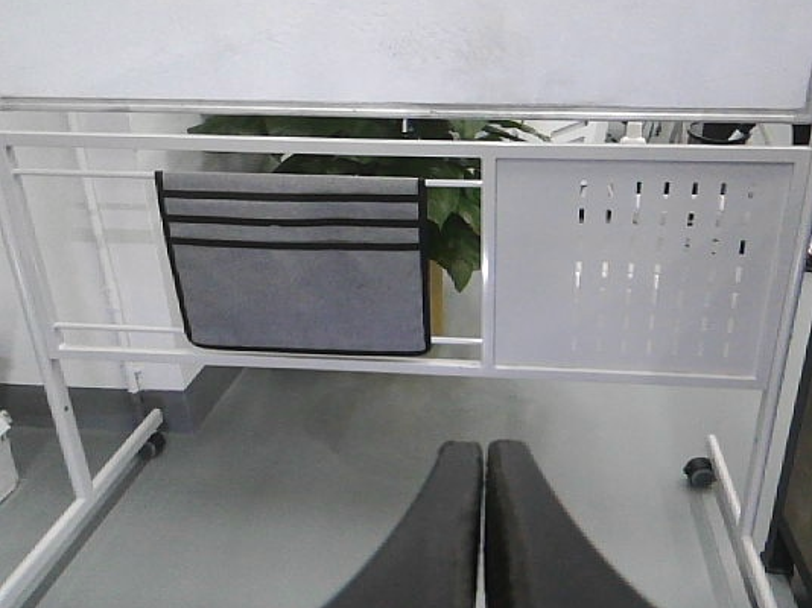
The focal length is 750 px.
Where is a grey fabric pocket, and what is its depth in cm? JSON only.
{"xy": [291, 263], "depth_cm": 114.9}
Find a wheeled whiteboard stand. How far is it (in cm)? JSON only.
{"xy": [665, 268], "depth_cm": 111.6}
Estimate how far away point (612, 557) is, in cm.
139.0
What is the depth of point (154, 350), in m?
1.254
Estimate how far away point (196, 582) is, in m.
1.346
